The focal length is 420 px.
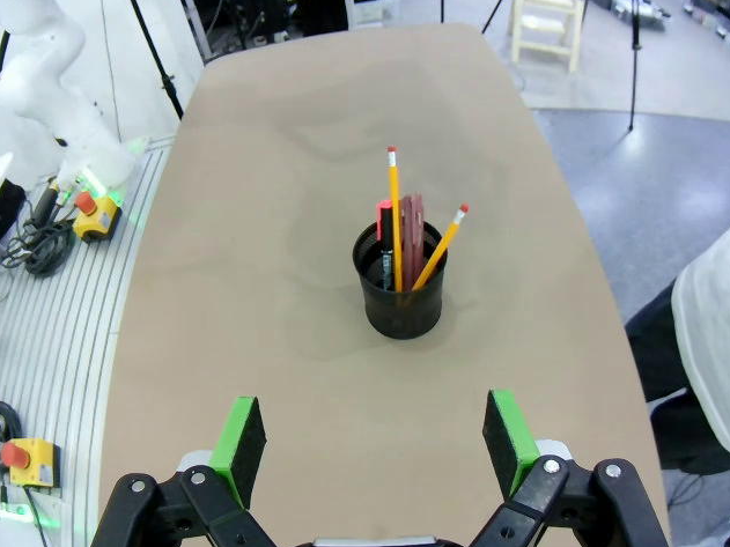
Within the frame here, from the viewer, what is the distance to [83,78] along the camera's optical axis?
3.870 feet

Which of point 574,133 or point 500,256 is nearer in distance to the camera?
point 500,256

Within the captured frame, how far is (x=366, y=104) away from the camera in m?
0.651

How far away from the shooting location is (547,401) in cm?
37.3

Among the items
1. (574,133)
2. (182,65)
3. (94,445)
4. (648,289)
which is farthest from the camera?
(574,133)

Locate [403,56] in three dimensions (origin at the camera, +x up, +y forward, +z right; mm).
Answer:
(415, 729, 72)

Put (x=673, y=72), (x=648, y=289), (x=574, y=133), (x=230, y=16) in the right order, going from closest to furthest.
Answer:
(x=648, y=289), (x=574, y=133), (x=673, y=72), (x=230, y=16)

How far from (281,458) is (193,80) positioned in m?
1.956

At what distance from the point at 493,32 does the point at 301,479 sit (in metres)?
2.988

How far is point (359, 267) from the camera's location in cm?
37.0

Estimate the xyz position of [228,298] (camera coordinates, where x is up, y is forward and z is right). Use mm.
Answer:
(-29, 478, -161)

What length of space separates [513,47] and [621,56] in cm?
92.5

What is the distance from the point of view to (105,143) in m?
0.745

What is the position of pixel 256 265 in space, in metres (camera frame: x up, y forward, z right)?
(0.010, 0.500, -0.132)

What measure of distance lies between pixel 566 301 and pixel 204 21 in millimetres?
3285

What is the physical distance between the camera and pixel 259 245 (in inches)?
20.29

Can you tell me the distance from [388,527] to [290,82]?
2.348ft

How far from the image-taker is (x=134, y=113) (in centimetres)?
160.0

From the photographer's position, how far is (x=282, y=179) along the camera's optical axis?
1.883ft

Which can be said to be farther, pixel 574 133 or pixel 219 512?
pixel 574 133

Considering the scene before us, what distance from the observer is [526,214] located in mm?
497

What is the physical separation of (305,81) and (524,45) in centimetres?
214.8

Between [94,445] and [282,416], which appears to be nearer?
[282,416]
